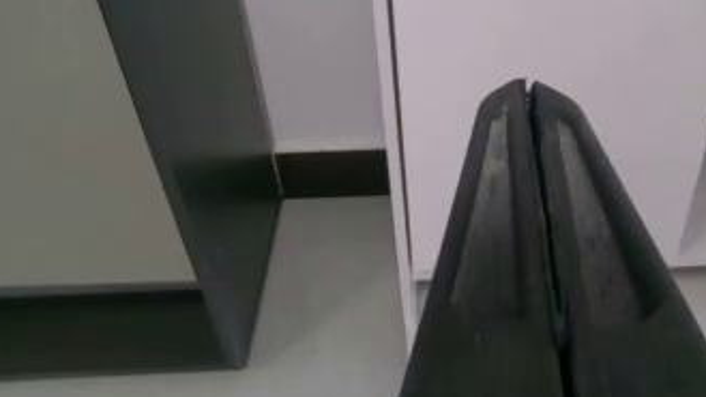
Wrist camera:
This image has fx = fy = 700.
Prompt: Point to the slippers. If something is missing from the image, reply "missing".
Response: missing

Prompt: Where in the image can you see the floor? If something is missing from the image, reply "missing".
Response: column 325, row 320

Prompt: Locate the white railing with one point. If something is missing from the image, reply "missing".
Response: missing

